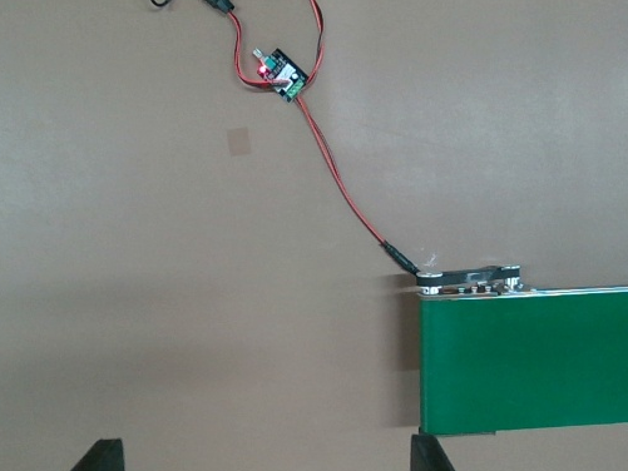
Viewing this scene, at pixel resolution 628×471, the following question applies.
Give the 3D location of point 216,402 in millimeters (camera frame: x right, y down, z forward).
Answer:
(-117, 201, 568)

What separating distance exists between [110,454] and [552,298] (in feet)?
1.60

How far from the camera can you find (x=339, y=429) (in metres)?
0.58

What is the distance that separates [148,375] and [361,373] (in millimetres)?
254

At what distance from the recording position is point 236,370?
567 mm

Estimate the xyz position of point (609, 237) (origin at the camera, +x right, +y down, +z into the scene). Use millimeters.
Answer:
(351, 3, 583)

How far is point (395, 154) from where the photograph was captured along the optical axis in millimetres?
561

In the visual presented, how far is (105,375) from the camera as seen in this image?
1.830ft

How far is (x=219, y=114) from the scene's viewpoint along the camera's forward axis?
54.7 centimetres

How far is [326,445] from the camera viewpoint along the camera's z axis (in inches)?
22.81

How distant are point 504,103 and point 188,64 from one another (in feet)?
1.17

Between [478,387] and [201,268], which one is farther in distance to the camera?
[201,268]

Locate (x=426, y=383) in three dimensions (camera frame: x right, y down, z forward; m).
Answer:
(0.120, 0.159, 0.513)

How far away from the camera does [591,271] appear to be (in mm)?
584

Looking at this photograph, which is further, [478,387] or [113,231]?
[113,231]

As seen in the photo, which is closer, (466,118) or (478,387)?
(478,387)

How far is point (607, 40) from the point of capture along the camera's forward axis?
1.859ft

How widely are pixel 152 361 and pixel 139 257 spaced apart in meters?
0.12

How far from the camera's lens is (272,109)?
1.804 ft

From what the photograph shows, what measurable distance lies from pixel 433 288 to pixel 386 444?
0.711ft

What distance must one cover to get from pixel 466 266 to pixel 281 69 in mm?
308
